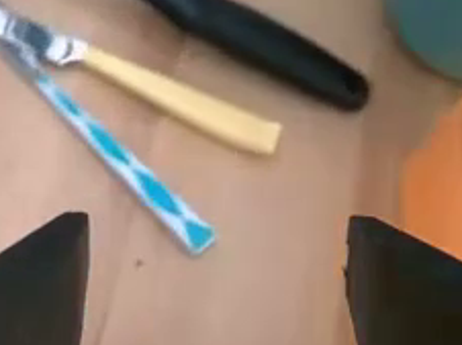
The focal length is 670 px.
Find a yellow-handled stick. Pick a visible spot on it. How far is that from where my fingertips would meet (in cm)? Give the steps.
Where the fingertips would meet: at (228, 243), depth ≈ 10.9 cm
Yellow-handled stick: at (168, 99), depth ≈ 34.4 cm
Forward = object depth - fingertip depth = 34.4 - 10.9 = 23.5 cm
Right of the fingertips ≈ -0.8 cm
Down from the fingertips ≈ -3.5 cm
Distance = √(forward² + right² + down²) = √(23.5² + (-0.8)² + (-3.5)²) = 23.8 cm
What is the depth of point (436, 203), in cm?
32.5
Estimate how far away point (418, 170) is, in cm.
34.1
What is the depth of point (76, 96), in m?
0.345
